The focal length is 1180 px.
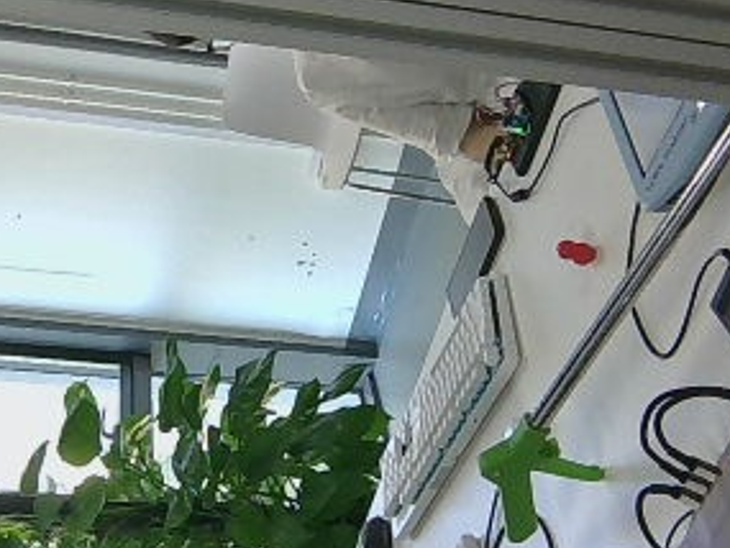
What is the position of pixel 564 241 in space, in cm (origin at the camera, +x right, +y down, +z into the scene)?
(18.9, -3.1, 115.8)

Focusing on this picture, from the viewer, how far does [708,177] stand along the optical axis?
884 millimetres

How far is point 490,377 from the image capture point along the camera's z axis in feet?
4.381

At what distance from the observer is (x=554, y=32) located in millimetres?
544

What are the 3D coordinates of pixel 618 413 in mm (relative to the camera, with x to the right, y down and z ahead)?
(224, 124, 1085)

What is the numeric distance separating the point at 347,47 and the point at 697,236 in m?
0.535

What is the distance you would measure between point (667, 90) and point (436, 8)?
0.122m

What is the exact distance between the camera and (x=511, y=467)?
1.089 meters

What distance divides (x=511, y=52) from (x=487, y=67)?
0.013 metres

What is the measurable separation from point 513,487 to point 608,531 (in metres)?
0.090

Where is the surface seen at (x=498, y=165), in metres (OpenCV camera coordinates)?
(0.151, -0.125, 1.378)

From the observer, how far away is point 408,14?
529mm

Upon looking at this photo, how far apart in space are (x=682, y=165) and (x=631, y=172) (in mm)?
86

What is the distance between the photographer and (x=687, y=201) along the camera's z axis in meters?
0.897

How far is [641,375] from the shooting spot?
1.050 metres

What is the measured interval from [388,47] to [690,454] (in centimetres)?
51.3

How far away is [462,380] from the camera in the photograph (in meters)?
1.406

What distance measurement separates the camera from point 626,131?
107.4 centimetres
